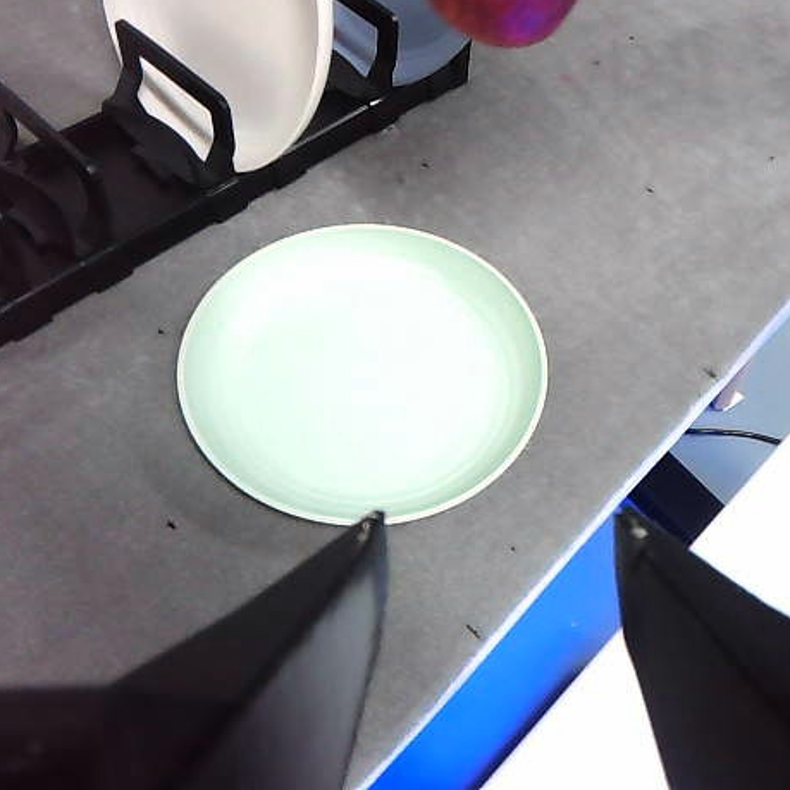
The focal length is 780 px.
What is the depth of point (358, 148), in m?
0.552
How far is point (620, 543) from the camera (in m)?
0.123
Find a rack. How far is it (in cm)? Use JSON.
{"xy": [54, 217], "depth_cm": 45.8}
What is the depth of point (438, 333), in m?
0.467
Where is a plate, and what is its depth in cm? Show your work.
Pixel: (360, 372)
Opposite edges: (178, 375), (546, 375)
Size in pixels = 546 - 178 = 368 px
Physical size ≈ 19.8 cm
Depth = focal length * physical size / size in pixels = 780 * 19.8 / 368 = 42.0 cm
